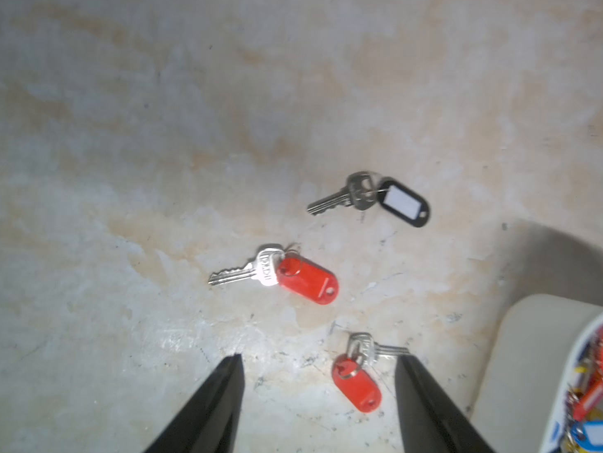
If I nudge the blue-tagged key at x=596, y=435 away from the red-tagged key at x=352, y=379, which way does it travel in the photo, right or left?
Right
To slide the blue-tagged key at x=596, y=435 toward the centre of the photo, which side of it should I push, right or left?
Right
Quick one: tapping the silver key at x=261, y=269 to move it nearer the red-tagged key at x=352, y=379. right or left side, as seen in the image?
Left
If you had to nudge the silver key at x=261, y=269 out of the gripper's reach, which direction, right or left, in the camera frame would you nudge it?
Left
